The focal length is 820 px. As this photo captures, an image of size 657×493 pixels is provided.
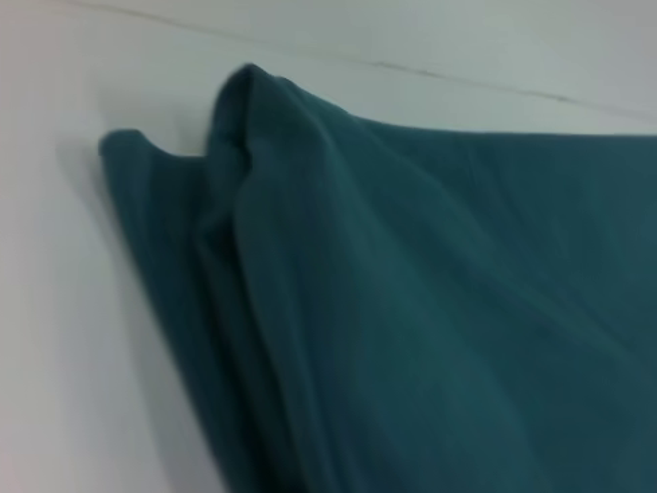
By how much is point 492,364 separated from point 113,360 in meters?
0.122

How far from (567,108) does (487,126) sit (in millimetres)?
97

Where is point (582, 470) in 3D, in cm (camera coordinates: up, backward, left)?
(-6.8, -25.1, -7.7)

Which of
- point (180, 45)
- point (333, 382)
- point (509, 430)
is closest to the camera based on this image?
point (333, 382)

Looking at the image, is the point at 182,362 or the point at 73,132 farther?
the point at 73,132

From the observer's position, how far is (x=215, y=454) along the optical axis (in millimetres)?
215

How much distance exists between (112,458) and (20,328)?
44 mm

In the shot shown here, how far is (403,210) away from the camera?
310 mm

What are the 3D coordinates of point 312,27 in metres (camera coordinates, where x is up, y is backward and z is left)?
(0.110, -0.417, 0.008)

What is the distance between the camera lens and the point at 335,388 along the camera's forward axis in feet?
0.700

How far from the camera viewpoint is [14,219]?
0.783 feet

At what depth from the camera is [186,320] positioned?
236 mm

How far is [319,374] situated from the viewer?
0.213 meters

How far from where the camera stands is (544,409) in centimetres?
26.3

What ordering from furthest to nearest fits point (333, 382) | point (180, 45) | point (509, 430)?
point (180, 45) → point (509, 430) → point (333, 382)

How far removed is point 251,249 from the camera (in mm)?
238

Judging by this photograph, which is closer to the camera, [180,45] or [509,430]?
[509,430]

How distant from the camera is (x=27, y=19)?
1.013 ft

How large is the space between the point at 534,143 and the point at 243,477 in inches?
10.00

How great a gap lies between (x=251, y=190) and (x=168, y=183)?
3.5cm

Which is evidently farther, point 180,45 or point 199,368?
point 180,45

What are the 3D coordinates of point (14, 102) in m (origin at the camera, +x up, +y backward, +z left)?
(0.048, -0.273, 0.105)

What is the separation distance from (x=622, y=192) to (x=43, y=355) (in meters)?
0.310
